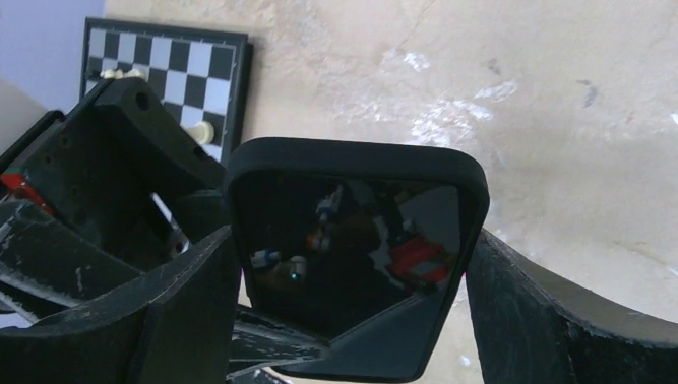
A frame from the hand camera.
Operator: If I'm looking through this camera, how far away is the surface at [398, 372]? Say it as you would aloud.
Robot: Nineteen centimetres.
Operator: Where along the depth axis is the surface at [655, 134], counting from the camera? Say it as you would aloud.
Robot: Twenty-eight centimetres.
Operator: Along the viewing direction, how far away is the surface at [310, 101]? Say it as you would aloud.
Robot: Forty-three centimetres.
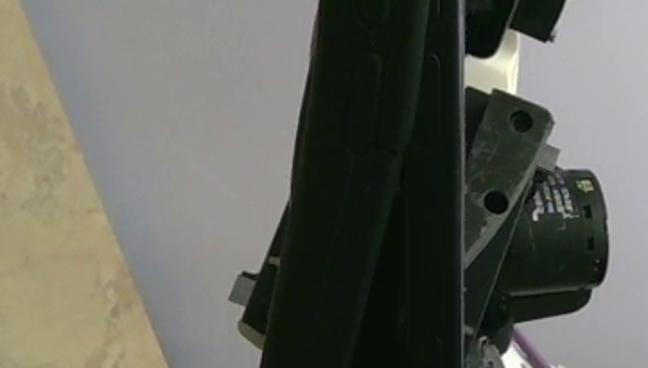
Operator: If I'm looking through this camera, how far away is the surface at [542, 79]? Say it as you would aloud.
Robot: Seventy-five centimetres.
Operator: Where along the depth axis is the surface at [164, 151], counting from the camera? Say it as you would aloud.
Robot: Eighty-two centimetres.
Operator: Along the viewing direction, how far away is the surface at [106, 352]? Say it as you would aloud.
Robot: Seventy-three centimetres.
